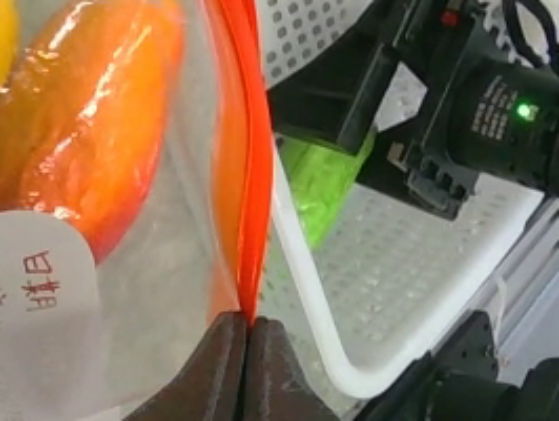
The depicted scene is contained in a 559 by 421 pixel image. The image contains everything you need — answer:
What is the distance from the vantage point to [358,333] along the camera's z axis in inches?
16.74

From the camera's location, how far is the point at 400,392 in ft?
1.947

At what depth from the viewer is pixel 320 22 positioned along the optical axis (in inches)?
20.33

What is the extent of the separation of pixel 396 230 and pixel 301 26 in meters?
0.137

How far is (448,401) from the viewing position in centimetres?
60.8

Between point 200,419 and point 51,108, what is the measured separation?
0.161 meters

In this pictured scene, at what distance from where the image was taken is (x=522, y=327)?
76.7cm

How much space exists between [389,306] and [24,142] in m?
0.261

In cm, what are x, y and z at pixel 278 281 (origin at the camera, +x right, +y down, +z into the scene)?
(0.0, 3.1, 36.0)

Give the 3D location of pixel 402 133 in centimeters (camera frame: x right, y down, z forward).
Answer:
(6.1, -3.8, 41.2)

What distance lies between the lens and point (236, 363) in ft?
0.385

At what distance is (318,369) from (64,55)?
198 mm

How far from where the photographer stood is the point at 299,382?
109mm

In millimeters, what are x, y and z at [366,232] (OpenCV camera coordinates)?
(54, 14, 508)

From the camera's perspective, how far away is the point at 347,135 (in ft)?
1.290

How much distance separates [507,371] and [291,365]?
2.225 feet

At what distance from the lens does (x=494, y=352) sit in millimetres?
716
